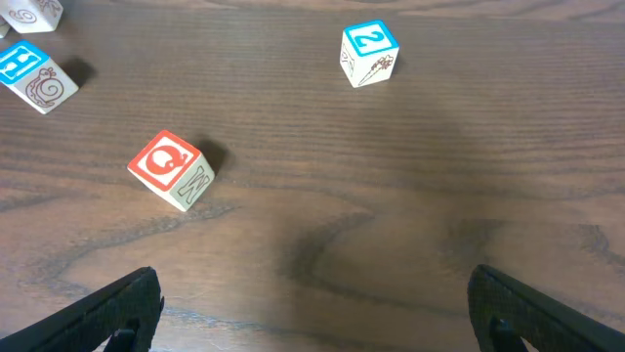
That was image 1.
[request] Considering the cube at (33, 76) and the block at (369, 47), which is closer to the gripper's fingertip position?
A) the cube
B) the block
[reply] B
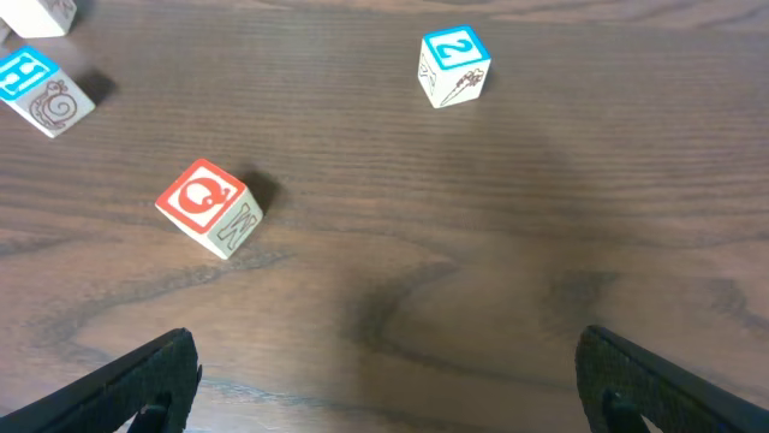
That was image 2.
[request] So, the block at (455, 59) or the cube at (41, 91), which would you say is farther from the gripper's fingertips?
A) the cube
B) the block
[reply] A
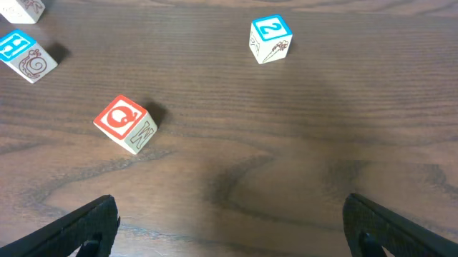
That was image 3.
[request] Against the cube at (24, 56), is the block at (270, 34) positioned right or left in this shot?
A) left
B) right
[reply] B
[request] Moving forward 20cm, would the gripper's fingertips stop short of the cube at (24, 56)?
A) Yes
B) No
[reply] B
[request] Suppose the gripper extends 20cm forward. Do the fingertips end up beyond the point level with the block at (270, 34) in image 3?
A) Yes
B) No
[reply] A
